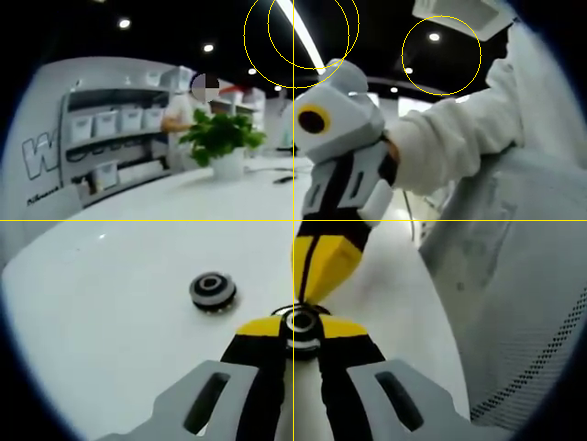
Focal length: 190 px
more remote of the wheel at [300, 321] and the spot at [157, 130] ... The spot at [157, 130]
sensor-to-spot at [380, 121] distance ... 5.5 inches
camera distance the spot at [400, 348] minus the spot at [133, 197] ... -18.1 inches
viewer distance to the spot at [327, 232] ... 5.1 inches
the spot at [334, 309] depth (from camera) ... 6.1 inches
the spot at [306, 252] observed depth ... 5.3 inches
